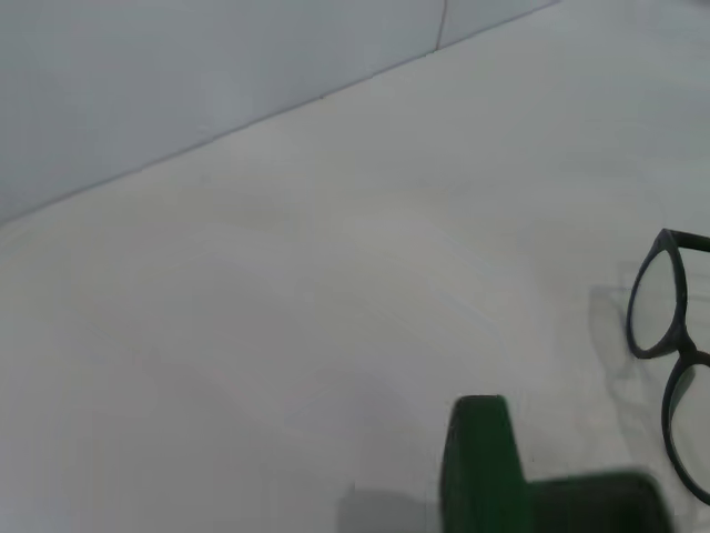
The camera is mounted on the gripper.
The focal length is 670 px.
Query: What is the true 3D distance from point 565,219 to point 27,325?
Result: 32.0 centimeters
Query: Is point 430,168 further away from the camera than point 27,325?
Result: Yes
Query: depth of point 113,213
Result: 38.9 centimeters
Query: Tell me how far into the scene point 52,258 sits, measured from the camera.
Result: 35.9 centimeters
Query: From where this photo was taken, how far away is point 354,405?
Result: 31.2 centimeters
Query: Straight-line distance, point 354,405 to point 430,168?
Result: 20.9 centimeters
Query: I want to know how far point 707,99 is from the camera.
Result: 59.5 centimeters
